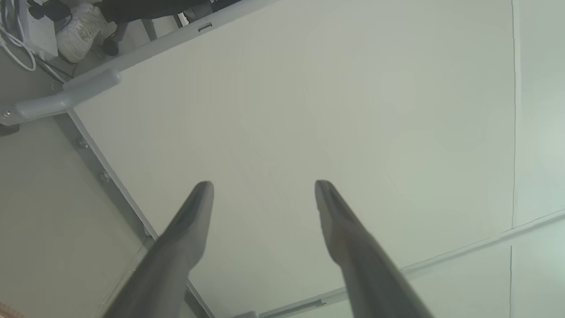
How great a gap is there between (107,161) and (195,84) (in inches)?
13.49

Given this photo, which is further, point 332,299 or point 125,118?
point 332,299

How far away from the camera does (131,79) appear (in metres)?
0.61

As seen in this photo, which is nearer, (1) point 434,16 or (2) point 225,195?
(1) point 434,16

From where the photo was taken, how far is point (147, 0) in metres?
0.81

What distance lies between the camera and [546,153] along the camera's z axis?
78.4 centimetres

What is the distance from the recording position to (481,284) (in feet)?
3.30

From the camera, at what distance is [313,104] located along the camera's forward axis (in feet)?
2.21

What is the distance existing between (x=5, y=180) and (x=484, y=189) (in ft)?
4.11

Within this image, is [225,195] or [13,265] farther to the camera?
[225,195]

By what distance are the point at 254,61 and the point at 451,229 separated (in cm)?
84.3

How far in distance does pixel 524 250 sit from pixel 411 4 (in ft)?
3.17

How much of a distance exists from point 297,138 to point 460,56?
1.508 ft

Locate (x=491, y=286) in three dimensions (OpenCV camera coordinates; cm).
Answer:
(81.5, 49.6, 101.5)

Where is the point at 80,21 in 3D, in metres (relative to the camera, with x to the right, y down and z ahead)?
(-0.690, -0.471, 0.793)

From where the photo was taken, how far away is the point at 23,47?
615mm

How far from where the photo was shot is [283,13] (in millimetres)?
581

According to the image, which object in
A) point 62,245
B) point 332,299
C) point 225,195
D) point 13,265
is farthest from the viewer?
point 332,299

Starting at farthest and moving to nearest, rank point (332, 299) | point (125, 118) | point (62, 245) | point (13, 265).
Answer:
point (332, 299)
point (125, 118)
point (62, 245)
point (13, 265)

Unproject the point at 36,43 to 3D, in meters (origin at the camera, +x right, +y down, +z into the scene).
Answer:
(-0.703, -0.330, 0.651)

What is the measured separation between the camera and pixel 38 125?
58.7cm

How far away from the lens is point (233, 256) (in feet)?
2.82

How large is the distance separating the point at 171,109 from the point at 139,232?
0.46 metres
